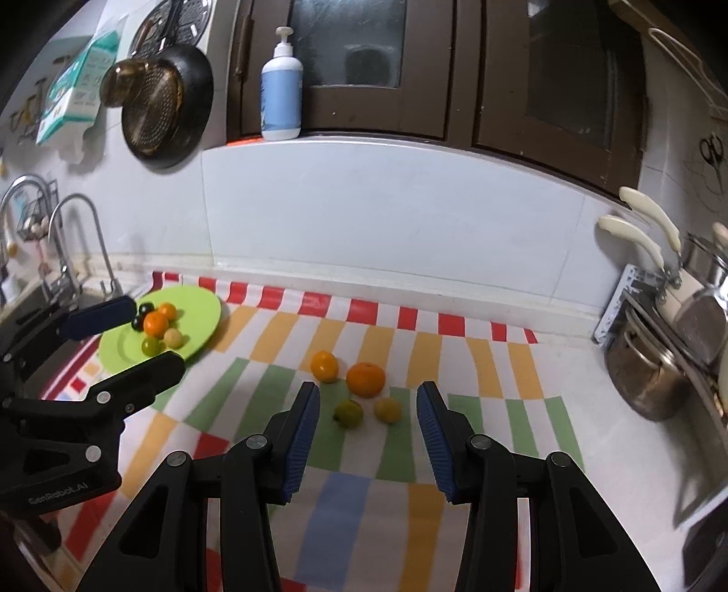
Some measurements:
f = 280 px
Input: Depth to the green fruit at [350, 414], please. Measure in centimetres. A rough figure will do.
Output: 25 cm.
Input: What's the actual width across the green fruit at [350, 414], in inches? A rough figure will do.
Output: 1 in.
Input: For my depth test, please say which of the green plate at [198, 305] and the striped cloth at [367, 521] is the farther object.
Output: The green plate.
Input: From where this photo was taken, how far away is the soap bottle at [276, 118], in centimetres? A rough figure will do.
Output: 31 cm.
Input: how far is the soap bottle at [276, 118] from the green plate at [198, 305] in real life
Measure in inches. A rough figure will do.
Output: 12 in.
